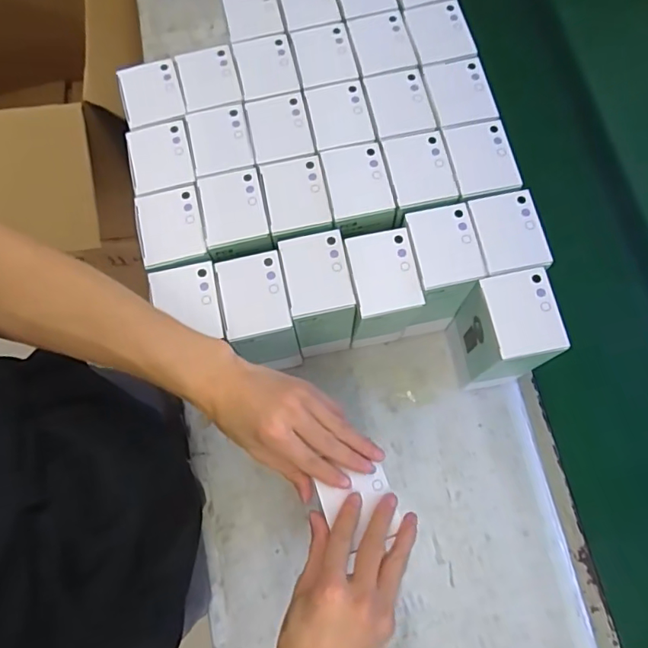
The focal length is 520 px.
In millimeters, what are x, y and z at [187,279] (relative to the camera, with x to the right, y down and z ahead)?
(-130, -43, 496)

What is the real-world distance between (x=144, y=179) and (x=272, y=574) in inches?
17.94

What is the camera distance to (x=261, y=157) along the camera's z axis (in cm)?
53.0

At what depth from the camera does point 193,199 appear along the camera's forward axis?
1.727ft

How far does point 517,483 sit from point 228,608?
1.185 ft

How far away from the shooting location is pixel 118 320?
385 millimetres

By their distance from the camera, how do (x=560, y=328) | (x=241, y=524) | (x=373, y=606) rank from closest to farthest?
(x=373, y=606) → (x=560, y=328) → (x=241, y=524)

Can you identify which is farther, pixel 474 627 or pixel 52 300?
pixel 474 627

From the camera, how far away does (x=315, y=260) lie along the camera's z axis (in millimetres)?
497

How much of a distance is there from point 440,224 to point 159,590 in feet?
1.327

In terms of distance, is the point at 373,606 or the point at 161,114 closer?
the point at 373,606

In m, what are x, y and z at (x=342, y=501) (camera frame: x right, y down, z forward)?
(0.015, 0.144, 0.422)

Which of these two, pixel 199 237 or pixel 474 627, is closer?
pixel 199 237

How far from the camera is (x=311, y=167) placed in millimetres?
528

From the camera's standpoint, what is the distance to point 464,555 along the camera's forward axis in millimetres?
595

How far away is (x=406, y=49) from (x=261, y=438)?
440 mm

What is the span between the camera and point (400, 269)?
492 mm

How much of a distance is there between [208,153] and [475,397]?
1.374 ft

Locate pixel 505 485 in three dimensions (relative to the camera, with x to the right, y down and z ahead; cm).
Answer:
(21.4, 19.0, 61.2)

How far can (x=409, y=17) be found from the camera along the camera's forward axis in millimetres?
575

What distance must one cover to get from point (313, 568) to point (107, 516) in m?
0.160

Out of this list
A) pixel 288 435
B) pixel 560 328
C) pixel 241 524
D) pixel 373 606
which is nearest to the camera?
pixel 373 606

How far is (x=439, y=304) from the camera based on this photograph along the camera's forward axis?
21.34 inches
